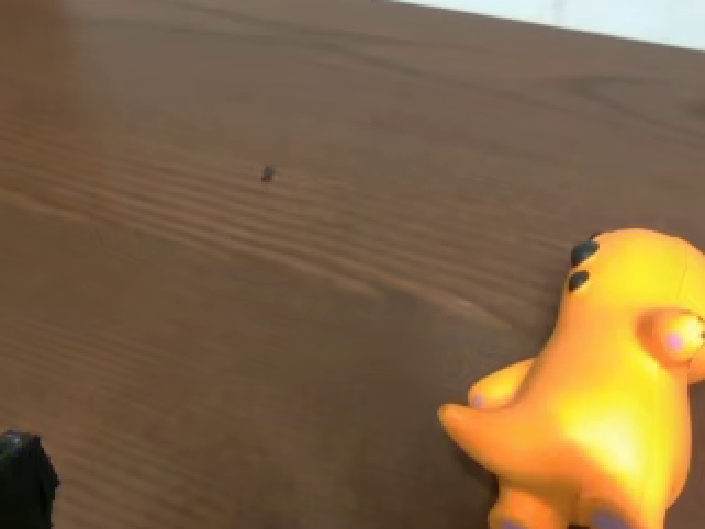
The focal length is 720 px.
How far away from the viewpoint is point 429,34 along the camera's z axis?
55.8 cm

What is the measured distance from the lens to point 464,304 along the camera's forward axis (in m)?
0.335

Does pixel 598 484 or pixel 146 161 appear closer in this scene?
pixel 598 484

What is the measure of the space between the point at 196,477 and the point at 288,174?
0.195m

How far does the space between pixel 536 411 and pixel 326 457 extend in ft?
0.299

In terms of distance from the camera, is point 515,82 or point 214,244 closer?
point 214,244

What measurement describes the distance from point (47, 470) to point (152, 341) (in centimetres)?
21.9

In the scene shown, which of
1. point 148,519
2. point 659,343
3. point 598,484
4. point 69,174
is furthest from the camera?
point 69,174

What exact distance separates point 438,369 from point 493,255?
82mm

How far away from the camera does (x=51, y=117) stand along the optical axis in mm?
453

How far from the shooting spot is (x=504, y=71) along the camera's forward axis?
51.2 centimetres

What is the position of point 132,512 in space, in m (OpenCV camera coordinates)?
(-0.076, 0.086, 0.256)

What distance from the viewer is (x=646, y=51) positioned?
541 mm

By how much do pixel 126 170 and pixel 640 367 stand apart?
0.994 feet

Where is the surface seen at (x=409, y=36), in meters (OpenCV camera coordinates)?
(0.045, -0.181, 0.554)

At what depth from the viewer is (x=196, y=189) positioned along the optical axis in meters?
0.399

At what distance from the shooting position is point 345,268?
352 millimetres

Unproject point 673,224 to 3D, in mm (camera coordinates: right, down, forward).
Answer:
(175, -22, 382)

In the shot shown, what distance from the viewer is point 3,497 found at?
9.0 centimetres

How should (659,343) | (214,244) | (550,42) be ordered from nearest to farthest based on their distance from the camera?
(659,343), (214,244), (550,42)

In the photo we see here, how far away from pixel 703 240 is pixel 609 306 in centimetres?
15.9

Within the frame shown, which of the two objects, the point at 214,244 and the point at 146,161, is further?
the point at 146,161

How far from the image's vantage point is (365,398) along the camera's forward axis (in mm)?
294
